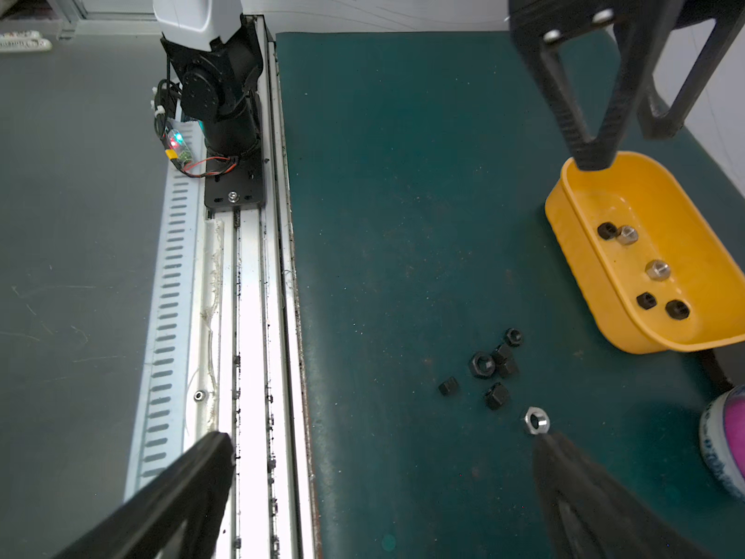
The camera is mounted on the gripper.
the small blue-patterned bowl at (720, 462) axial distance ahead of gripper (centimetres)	12.7
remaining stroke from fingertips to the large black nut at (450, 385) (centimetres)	18.7
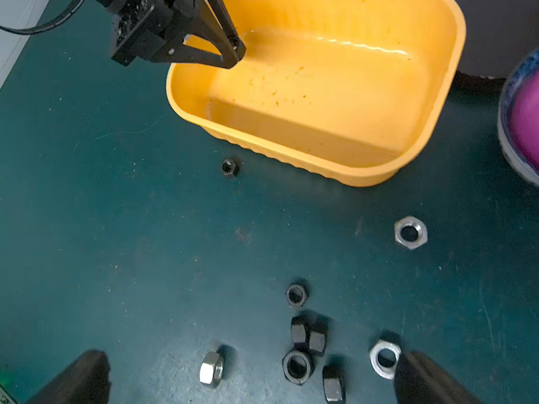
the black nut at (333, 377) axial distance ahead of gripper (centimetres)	9.0
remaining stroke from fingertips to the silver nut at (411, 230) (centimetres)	16.1
